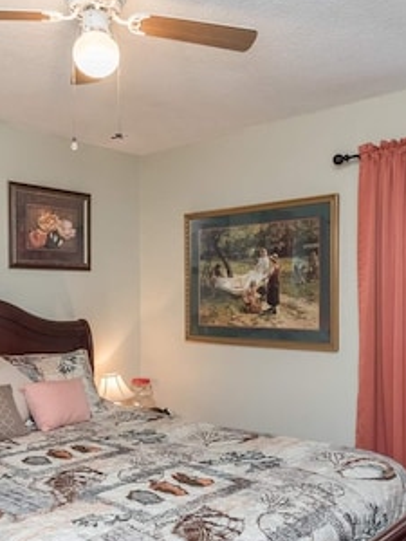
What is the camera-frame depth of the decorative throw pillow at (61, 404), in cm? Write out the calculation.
Edges: (27, 408), (88, 394)
Physical size across the line of sight ≈ 32.6 cm
Size in pixels = sqrt((88 - 27)^2 + (408 - 394)^2) = 63 px
Focal length ≈ 590 px
Distance = focal length * physical size / size in pixels = 590 * 32.6 / 63 = 305.3 cm
